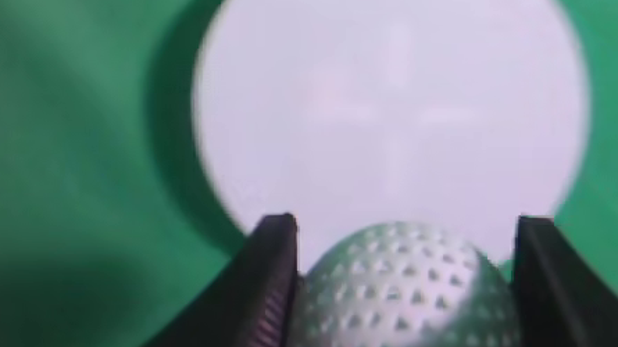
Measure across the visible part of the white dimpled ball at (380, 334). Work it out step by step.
Physical size ≈ 3.4 cm
Edges: (290, 334), (518, 334)
Size in pixels = 518 - 290 = 228 px
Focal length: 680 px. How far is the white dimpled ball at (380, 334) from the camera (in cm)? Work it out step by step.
Depth = focal length · physical size / size in pixels = 680 · 3.4 / 228 = 10.1 cm
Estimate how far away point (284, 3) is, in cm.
20.7
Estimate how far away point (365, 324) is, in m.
0.098
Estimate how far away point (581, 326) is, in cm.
8.3
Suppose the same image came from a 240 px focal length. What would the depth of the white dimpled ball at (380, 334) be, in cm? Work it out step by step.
Depth = focal length · physical size / size in pixels = 240 · 3.4 / 228 = 3.6 cm
